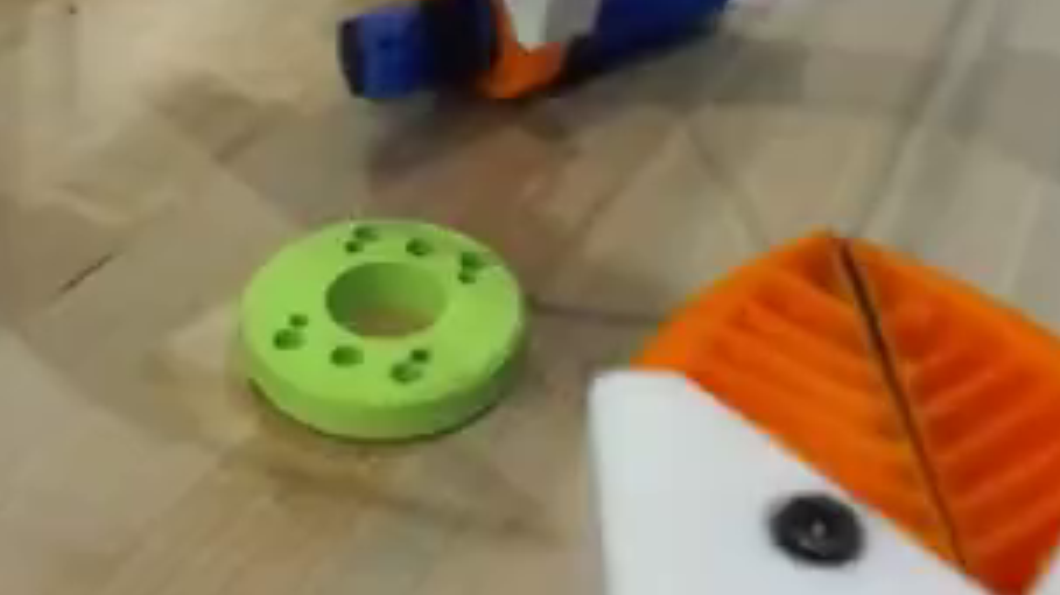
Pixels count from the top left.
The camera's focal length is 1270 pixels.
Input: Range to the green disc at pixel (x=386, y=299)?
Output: Roughly 0.421 m.
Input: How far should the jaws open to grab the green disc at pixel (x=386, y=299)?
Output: The green disc at pixel (x=386, y=299): about 0.085 m.
